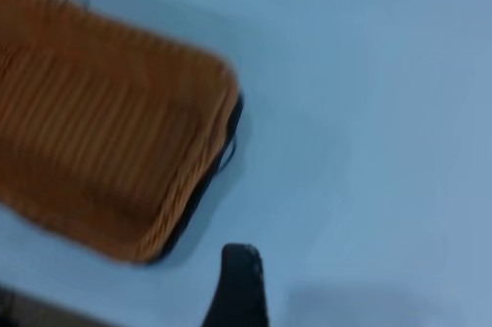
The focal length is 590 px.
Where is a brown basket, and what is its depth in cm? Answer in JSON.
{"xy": [64, 120], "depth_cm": 61.0}
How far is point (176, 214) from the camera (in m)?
0.453
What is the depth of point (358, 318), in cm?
52.4
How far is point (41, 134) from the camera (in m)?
0.611
